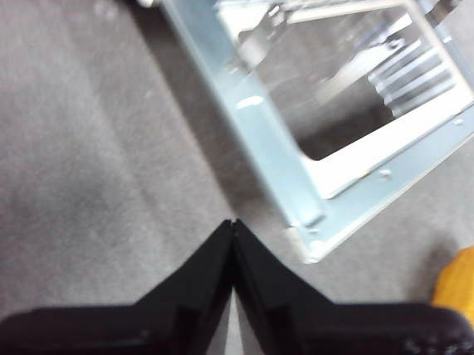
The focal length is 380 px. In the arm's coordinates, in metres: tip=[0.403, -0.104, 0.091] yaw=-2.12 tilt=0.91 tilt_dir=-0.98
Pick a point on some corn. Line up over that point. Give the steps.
Corn: pixel (462, 290)
Going straight down, the gripper lands at: (157, 278)
Error right in the picture ~ 0.210 m
Error up in the picture ~ 0.002 m
Picture right, in the arm's axes = (cos(yaw), sin(yaw)) = (cos(-2.12), sin(-2.12)) = (-0.522, -0.853)
Picture up, in the arm's axes = (-sin(yaw), cos(yaw)) = (0.853, -0.522)
Move = error right * picture right + error up * picture up = 0.210 * (-0.522, -0.853) + 0.002 * (0.853, -0.522) = (-0.108, -0.180) m
Goal = tip + move = (0.403, -0.104) + (-0.108, -0.180) = (0.295, -0.284) m
Distance to move = sqrt((-0.108)**2 + (-0.180)**2) = 0.210 m
Already lined up (within 0.02 m)? 0.210 >= 0.02, so no
